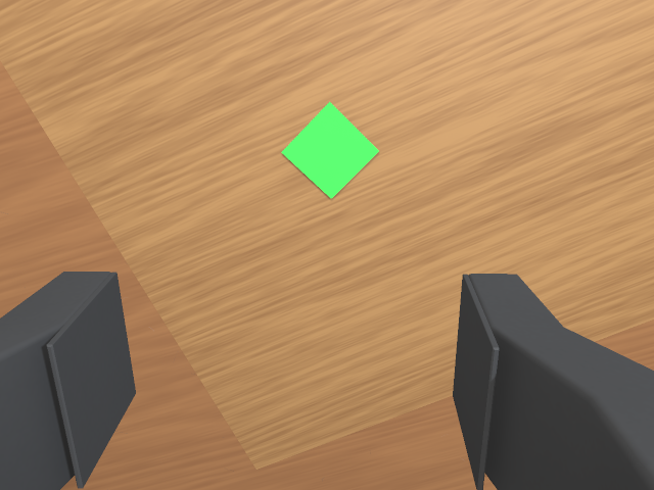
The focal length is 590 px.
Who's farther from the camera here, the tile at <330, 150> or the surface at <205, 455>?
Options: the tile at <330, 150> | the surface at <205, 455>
the surface at <205, 455>
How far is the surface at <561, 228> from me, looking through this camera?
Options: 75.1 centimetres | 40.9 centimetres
40.9 centimetres
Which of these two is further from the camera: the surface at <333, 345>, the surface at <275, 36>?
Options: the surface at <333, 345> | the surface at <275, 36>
the surface at <333, 345>
